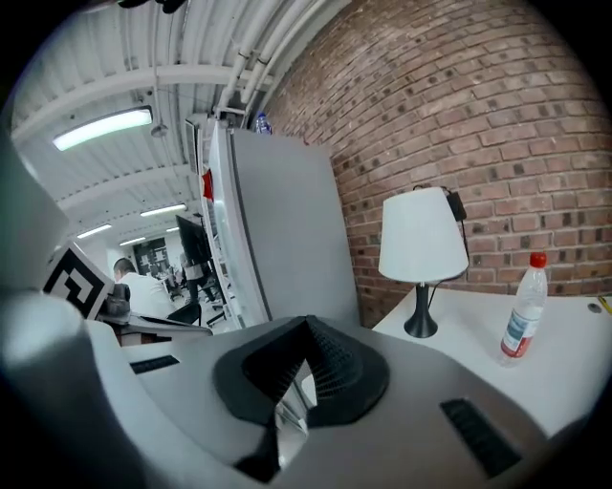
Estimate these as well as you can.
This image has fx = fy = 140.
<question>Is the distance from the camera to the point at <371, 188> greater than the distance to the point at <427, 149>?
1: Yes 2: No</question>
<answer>1</answer>
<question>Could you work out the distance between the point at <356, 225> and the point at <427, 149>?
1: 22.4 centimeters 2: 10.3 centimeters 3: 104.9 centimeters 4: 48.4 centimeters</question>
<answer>4</answer>
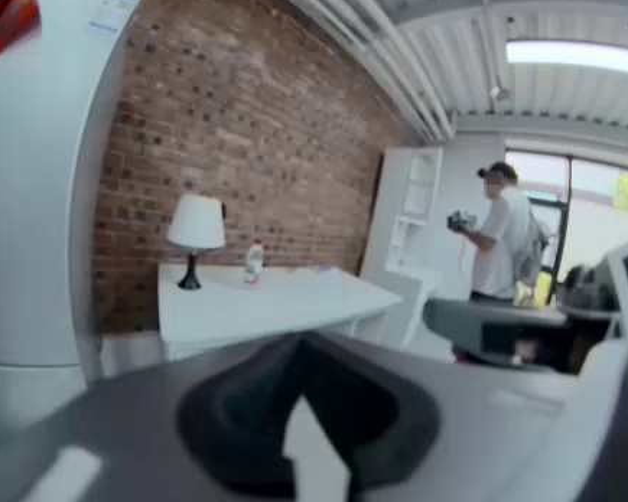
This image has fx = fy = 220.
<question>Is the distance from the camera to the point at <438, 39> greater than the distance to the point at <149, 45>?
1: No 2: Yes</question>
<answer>2</answer>
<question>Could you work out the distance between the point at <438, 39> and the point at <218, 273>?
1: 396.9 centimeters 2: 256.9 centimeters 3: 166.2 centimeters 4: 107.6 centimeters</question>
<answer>2</answer>
